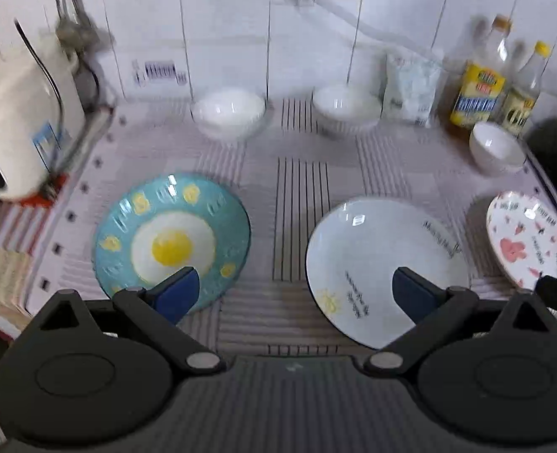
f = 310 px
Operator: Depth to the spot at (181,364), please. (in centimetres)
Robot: 6.3 cm.
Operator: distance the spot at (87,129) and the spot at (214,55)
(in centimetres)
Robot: 28.9 cm.
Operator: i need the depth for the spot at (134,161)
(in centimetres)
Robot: 47.1 cm.
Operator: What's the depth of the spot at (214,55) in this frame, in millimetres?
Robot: 502 mm.
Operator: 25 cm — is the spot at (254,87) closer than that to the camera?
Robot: No.
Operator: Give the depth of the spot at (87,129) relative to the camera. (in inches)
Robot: 20.4 in.
